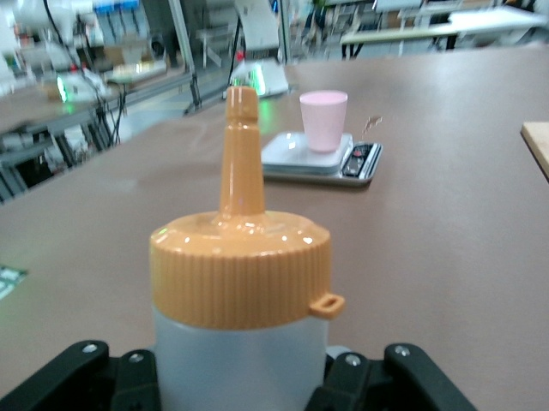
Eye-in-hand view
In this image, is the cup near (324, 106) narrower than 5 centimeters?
no

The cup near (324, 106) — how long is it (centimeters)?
About 10.1 centimeters, I think.

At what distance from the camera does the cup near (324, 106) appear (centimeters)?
The depth is 49.8 centimeters.

